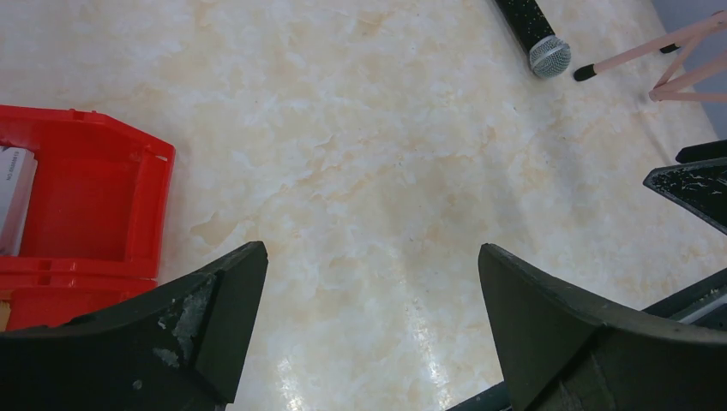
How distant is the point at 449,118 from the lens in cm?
46.4

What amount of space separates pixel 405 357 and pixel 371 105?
0.925ft

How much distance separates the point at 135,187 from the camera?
11.99 inches

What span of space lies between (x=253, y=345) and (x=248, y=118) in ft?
0.75

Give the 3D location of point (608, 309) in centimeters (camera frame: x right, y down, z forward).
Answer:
(5.3, 2.3, 8.2)

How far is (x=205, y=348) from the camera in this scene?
0.316ft

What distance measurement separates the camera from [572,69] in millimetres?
546

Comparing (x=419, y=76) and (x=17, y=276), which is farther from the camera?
(x=419, y=76)

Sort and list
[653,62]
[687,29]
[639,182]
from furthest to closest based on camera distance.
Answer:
[653,62]
[639,182]
[687,29]

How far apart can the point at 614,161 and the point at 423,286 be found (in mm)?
351

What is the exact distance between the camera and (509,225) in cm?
45.1

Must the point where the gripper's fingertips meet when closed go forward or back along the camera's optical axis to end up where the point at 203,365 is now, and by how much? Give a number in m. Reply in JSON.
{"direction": "back", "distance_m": 0.054}

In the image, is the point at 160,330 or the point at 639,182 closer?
the point at 160,330

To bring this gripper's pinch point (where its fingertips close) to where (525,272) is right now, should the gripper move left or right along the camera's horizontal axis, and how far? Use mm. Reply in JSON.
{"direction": "right", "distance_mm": 45}

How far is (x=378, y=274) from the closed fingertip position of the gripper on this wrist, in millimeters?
248

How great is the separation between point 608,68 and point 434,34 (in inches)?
9.94

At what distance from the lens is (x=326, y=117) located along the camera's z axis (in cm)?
41.7

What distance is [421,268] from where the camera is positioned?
0.41 meters

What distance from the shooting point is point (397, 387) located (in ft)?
1.21

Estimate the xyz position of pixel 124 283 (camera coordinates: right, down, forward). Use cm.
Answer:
(-18.8, 6.0, 28.2)

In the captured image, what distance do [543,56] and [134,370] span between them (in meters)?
0.55

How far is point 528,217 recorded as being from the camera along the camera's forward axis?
462mm

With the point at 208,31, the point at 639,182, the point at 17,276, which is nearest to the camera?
the point at 17,276

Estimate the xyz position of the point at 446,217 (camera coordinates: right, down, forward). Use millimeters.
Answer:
(89, 14, 429)

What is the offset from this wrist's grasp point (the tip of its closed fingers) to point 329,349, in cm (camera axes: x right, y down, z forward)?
(-3.9, 12.1, 21.1)

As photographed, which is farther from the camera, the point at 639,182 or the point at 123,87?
the point at 639,182

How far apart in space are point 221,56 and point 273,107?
0.08 metres
